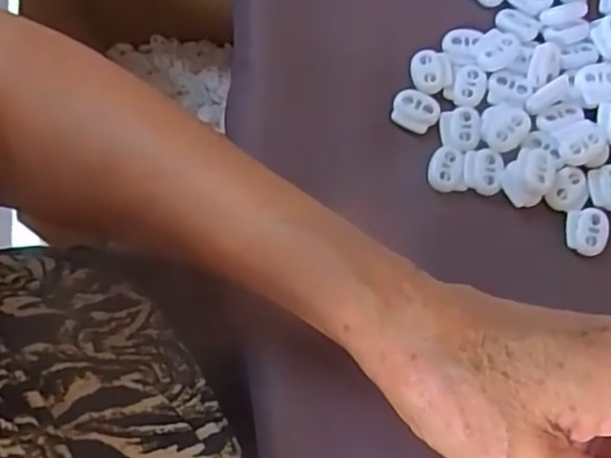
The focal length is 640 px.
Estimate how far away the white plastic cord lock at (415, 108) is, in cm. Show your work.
Edges: (393, 100), (438, 120)
Actual size ~ 2.3 cm
Apparent size = sqrt((438 - 393)**2 + (120 - 100)**2) = 49 px
Distance from the camera = focal length * actual size / apparent size = 640 * 2.3 / 49 = 30.0 cm
